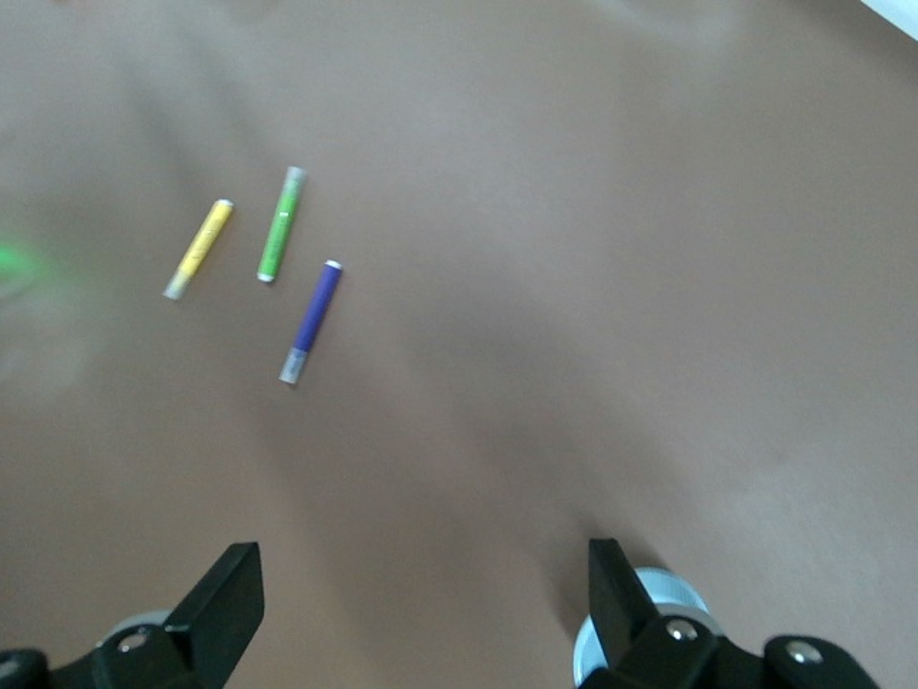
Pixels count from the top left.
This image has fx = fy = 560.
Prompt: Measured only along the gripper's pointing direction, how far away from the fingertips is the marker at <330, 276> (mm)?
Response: 414

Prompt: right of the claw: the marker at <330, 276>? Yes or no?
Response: no

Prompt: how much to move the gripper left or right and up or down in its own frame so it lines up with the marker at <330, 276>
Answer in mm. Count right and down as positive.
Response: -119, -84

